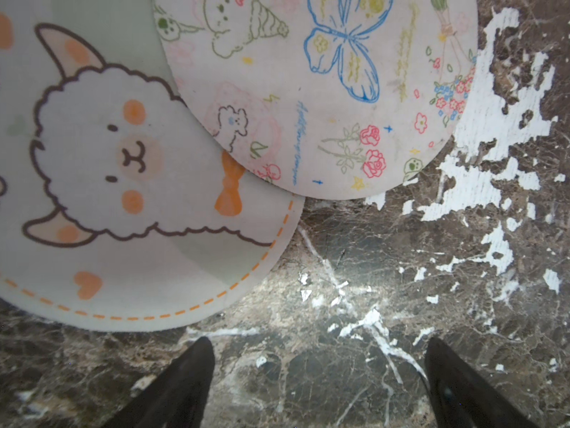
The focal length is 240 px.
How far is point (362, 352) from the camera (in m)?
0.168
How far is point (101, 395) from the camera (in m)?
0.134
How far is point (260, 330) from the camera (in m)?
0.150
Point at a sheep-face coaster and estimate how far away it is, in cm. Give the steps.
Position in the image: (326, 88)
Opposite edges: (184, 99), (467, 99)
Size in pixels = 467 − 184 = 283 px
Real size ≈ 16.8 cm
Distance = focal length × real size ÷ size in pixels = 240 × 16.8 ÷ 283 = 14.2 cm
